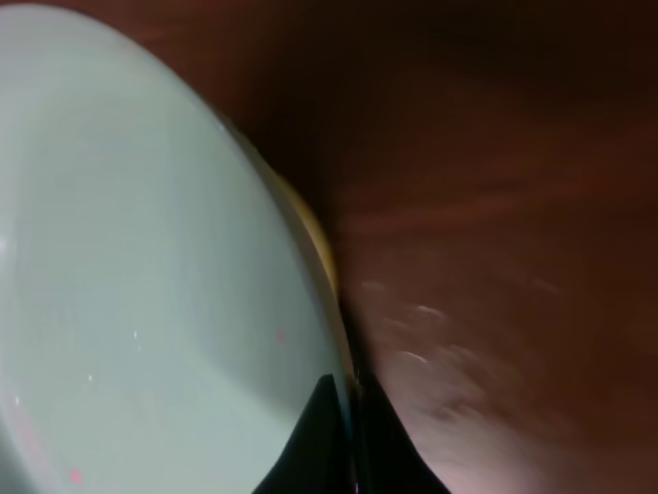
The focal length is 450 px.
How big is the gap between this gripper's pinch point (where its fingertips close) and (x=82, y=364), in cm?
10.6

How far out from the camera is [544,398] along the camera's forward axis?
0.965 feet

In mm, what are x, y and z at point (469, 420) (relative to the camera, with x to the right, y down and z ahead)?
(98, 121, 307)

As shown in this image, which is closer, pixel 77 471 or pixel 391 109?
pixel 77 471

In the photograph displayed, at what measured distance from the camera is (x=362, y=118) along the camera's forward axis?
33.8 cm

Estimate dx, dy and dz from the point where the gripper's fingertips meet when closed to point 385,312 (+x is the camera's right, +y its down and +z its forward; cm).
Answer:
(4.1, 1.3, 23.2)

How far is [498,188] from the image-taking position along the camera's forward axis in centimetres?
30.8

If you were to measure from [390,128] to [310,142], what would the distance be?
0.063 metres

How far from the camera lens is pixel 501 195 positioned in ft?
1.010

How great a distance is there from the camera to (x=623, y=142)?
11.31 inches

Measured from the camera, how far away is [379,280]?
1.083 ft

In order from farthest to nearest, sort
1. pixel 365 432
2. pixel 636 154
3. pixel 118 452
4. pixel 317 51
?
pixel 317 51 → pixel 636 154 → pixel 118 452 → pixel 365 432

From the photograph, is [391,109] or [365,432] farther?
[391,109]

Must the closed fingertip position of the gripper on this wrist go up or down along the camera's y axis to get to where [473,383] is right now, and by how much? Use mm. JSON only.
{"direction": "down", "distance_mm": 60}

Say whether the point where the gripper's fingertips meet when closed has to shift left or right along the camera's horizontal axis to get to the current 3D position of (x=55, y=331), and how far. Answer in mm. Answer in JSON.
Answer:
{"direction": "left", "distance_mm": 98}

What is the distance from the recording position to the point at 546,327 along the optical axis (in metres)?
0.296

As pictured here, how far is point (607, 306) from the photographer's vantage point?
286 mm

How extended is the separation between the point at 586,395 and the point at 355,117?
0.252 metres

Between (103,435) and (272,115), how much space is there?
268mm

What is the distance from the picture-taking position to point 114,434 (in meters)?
0.155

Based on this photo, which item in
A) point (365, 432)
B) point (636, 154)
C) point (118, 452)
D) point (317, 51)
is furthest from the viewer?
point (317, 51)

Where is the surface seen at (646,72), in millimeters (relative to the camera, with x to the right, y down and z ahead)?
(208, -115, 285)

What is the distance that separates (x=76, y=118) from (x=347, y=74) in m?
0.244

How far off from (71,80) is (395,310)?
0.249 meters

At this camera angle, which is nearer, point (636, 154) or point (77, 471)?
point (77, 471)

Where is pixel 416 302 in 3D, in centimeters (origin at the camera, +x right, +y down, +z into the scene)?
(6.3, 4.0, 32.1)

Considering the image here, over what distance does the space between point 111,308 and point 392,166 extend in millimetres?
232
